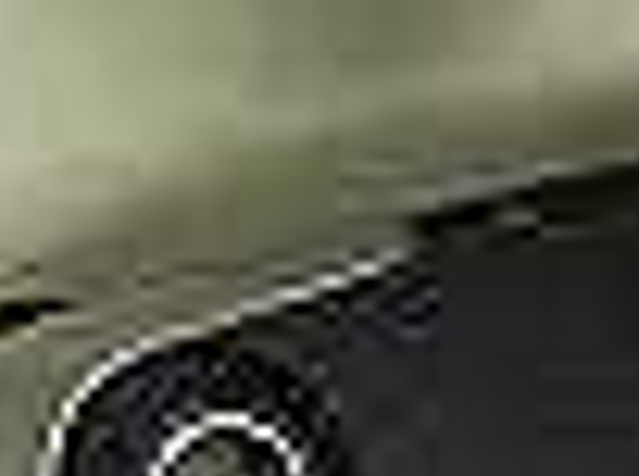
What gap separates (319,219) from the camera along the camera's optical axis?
71.8cm

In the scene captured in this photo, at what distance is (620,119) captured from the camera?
2.685ft

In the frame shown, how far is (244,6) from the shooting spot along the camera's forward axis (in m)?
0.720

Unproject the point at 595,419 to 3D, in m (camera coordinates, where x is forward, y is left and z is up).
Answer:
(0.426, -0.100, -0.066)

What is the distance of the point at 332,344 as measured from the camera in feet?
1.311

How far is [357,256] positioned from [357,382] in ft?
0.165

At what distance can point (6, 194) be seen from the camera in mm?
647

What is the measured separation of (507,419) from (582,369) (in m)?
0.037

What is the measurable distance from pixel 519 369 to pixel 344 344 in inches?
2.67

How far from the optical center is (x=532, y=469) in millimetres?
414

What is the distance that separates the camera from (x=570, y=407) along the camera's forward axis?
1.391ft

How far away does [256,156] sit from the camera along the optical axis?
0.707 m

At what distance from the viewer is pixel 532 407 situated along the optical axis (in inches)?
16.51

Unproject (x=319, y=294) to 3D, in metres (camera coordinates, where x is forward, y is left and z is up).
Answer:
(0.403, 0.000, -0.019)

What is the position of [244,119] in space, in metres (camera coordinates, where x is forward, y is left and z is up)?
(0.708, 0.047, 0.075)
